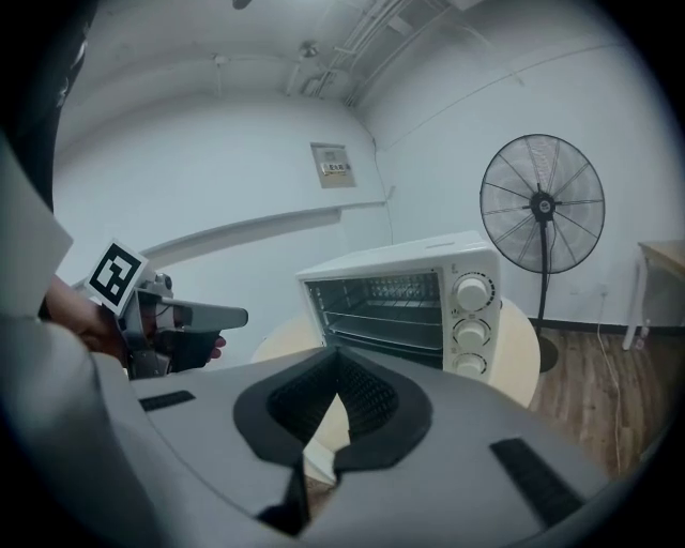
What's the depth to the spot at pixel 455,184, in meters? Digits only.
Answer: 1.202
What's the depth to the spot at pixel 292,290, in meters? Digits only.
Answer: 1.547
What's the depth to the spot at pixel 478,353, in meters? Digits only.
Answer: 0.174
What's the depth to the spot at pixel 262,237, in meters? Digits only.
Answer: 1.408
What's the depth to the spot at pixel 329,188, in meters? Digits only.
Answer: 1.560
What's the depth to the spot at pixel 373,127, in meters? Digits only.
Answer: 1.701
